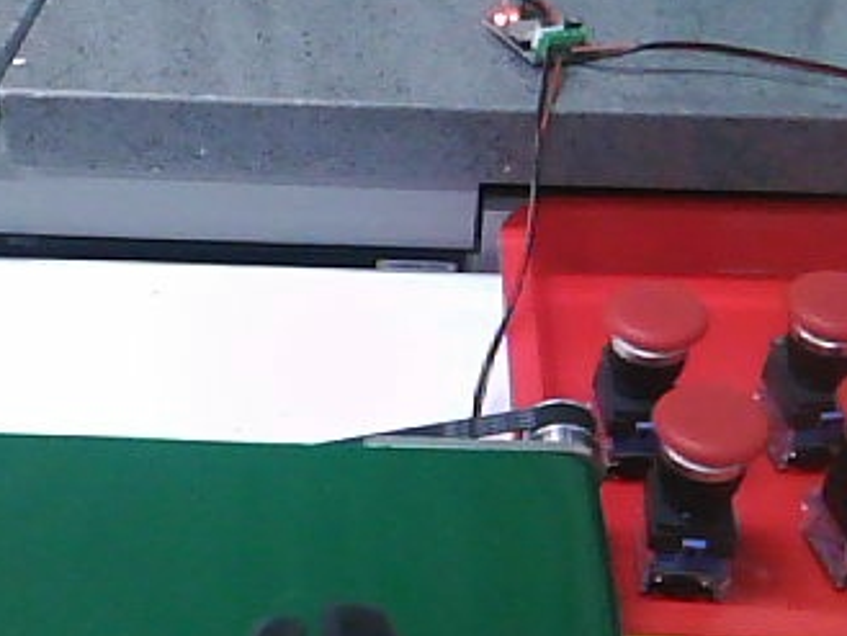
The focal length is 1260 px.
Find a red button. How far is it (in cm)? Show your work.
Position in the image: (711, 423)
Edges: (655, 427), (765, 427)
Size in the image = 765 − 655 = 110 px
Actual size ≈ 3.5 cm
Depth = focal length × actual size ÷ size in the image = 1260 × 3.5 ÷ 110 = 40.1 cm
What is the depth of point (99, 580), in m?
0.38
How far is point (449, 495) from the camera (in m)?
0.41
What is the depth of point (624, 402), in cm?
48.0
